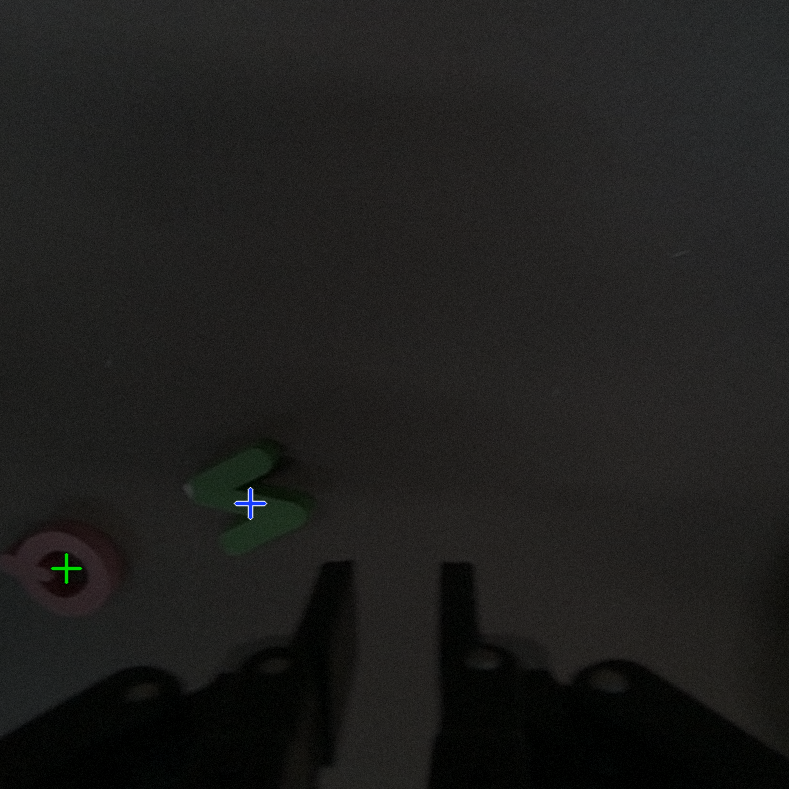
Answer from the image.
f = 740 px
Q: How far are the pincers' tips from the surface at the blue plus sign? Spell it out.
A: eight centimetres
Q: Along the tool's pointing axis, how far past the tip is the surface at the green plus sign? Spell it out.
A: nine centimetres
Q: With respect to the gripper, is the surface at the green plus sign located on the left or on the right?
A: left
